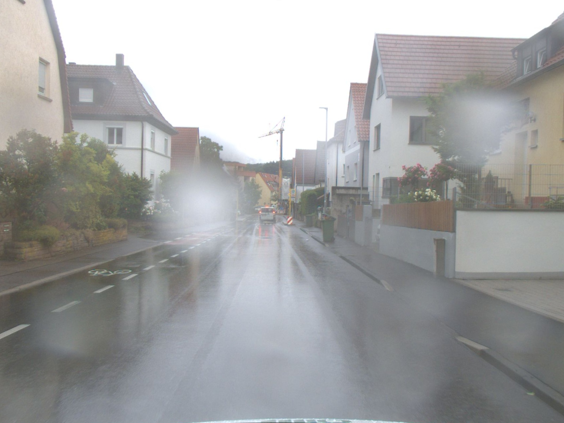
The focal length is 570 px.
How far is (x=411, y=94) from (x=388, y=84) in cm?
133

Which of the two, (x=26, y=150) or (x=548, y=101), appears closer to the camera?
(x=26, y=150)

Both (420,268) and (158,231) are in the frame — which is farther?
(158,231)

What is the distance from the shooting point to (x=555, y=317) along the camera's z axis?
7.78 metres

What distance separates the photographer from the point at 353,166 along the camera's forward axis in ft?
144

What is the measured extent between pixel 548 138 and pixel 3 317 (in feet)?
54.5

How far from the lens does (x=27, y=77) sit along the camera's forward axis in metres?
20.0

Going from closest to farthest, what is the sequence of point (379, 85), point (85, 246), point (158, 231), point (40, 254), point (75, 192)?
point (40, 254), point (75, 192), point (85, 246), point (379, 85), point (158, 231)

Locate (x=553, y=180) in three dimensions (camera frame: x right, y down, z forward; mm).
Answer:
(8276, -898, 17396)

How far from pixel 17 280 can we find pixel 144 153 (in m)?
27.3

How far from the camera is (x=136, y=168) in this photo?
3823 cm

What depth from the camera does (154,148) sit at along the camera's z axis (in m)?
40.9

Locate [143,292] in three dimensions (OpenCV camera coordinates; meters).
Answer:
(-9.32, 5.19, 38.24)

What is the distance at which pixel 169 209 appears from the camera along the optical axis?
122 feet

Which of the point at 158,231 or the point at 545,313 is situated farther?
the point at 158,231

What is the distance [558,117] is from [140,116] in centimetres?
2743

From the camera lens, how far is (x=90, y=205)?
19.7 m

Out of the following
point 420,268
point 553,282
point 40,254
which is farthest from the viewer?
point 40,254

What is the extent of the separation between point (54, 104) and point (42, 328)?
9.89m

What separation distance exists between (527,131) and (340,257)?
765cm

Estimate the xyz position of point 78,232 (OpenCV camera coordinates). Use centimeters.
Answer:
(-696, 67, 1936)

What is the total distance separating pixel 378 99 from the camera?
32328 mm

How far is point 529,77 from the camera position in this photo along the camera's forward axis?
18363 millimetres
